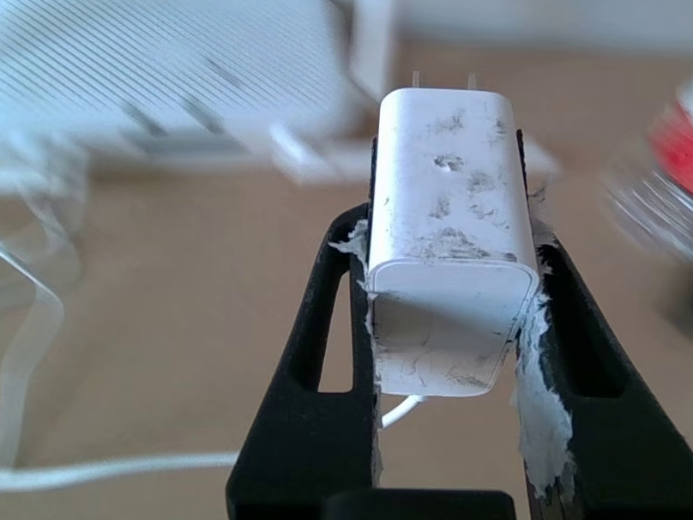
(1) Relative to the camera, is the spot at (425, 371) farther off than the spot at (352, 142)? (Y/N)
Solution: N
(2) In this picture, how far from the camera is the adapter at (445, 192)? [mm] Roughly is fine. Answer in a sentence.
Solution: The photo places the adapter at (445, 192) at a depth of 98 millimetres.
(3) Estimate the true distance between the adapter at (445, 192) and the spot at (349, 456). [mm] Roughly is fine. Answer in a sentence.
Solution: The estimated distance from the spot at (349, 456) to the adapter at (445, 192) is 49 millimetres.
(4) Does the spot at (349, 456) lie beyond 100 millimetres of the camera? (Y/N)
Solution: N
